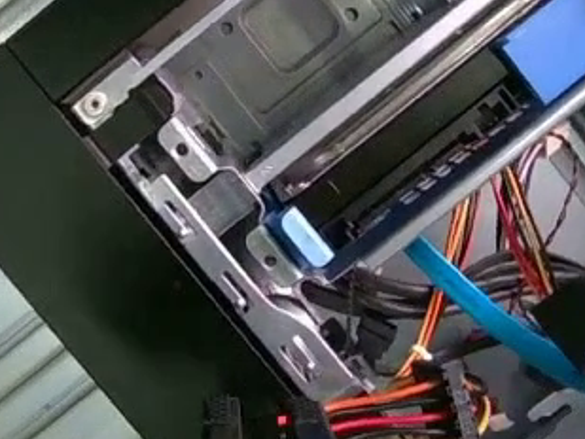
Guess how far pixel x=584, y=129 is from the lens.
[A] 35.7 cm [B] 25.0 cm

A

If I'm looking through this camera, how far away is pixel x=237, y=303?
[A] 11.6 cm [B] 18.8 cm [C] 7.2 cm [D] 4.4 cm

B

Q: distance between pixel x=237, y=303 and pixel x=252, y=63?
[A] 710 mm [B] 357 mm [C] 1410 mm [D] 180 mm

D

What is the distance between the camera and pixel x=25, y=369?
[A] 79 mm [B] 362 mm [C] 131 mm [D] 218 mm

B

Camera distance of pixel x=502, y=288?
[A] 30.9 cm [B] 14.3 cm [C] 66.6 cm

A

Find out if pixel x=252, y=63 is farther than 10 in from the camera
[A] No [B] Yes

B

